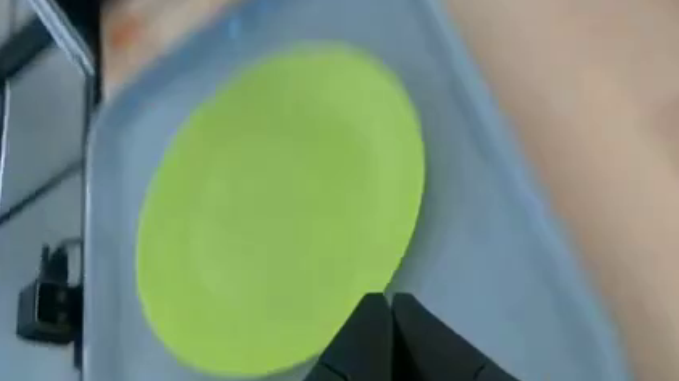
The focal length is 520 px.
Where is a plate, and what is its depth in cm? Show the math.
Position in the image: (280, 200)
Edges: (157, 334), (401, 85)
Apparent size = √((401 − 157)² + (334 − 85)²) = 349 px
Physical size ≈ 24.7 cm
Distance from the camera = focal length × physical size ÷ apparent size = 520 × 24.7 ÷ 349 = 36.8 cm
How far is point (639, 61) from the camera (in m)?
0.28
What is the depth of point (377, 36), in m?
0.39
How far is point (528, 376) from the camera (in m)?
0.26
